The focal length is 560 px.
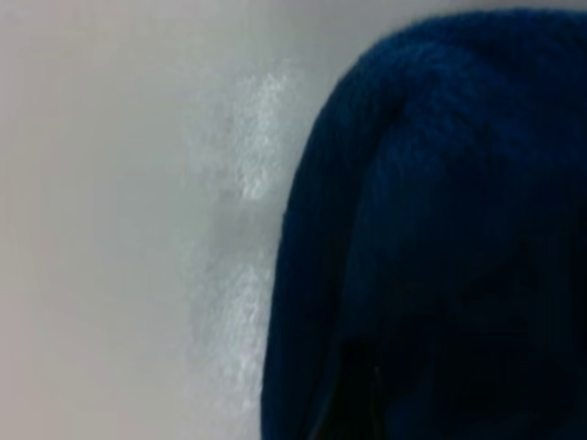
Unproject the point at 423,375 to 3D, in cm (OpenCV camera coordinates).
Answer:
(3.2, 3.6, 13.4)

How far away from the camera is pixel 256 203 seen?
0.441 feet

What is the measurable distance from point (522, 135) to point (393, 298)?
45 mm

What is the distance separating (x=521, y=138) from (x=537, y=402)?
0.062 m

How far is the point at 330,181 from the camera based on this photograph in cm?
12.6

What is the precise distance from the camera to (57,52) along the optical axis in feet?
0.408

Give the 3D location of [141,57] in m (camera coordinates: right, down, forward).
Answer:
(-0.033, -0.037, 0.125)

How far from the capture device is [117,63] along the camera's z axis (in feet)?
0.411

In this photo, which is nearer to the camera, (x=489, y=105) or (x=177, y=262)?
(x=489, y=105)

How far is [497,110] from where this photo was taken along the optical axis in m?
0.117

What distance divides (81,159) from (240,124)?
38 mm

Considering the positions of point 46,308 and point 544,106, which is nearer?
point 544,106

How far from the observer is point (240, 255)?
0.453 feet

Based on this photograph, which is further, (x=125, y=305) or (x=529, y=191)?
(x=125, y=305)

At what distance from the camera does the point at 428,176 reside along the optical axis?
12.1cm

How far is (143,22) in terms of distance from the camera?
123 mm

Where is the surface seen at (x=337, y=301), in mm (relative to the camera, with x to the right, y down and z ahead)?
(12, 18, 131)

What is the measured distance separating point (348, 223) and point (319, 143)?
0.064 ft

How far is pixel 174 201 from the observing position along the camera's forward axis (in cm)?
13.4

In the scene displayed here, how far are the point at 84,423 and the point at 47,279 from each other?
0.139 feet

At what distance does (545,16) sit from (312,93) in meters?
0.050
